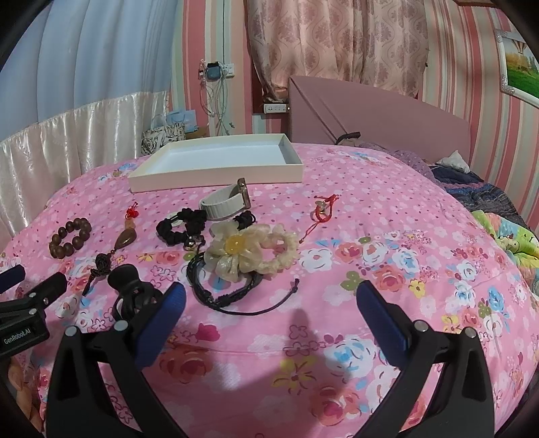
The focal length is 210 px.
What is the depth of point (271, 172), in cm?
34.4
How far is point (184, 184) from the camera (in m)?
0.344
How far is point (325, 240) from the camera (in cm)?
23.4
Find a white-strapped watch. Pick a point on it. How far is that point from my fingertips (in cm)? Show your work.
Where the fingertips would meet: pixel (271, 278), depth: about 12.9 cm
White-strapped watch: pixel (229, 199), depth: about 25.8 cm
Forward = object depth - fingertip depth = 25.8 - 12.9 = 12.9 cm
Right of the fingertips: about -5.2 cm
Down from the fingertips: about -6.4 cm
Distance = sqrt(forward^2 + right^2 + down^2) = sqrt(12.9^2 + (-5.2)^2 + (-6.4)^2) = 15.3 cm
